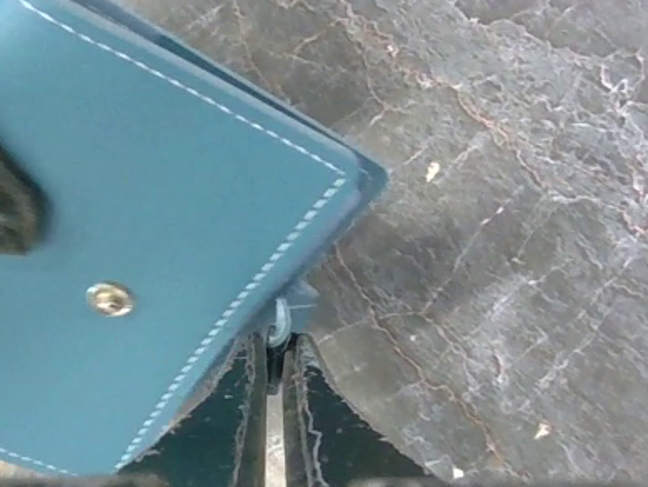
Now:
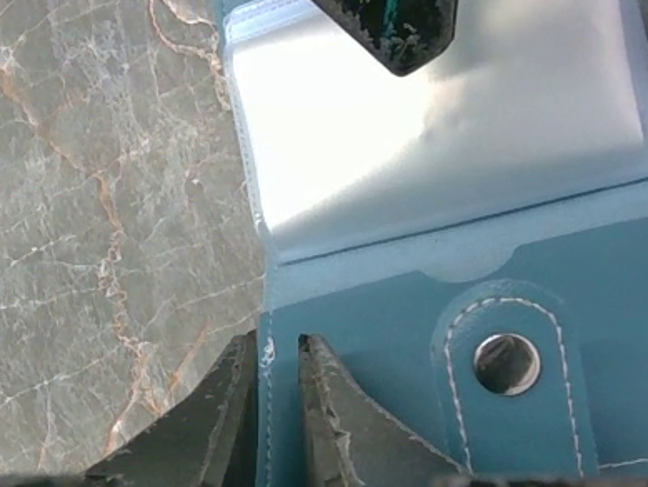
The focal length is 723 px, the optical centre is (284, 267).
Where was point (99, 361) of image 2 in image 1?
out of view
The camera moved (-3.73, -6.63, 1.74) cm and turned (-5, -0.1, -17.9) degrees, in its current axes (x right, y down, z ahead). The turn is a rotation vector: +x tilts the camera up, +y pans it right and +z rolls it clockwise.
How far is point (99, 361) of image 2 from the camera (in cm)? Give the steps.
Same point in image 1: out of view, so can't triangulate
Depth by eye ≈ 21.2 cm
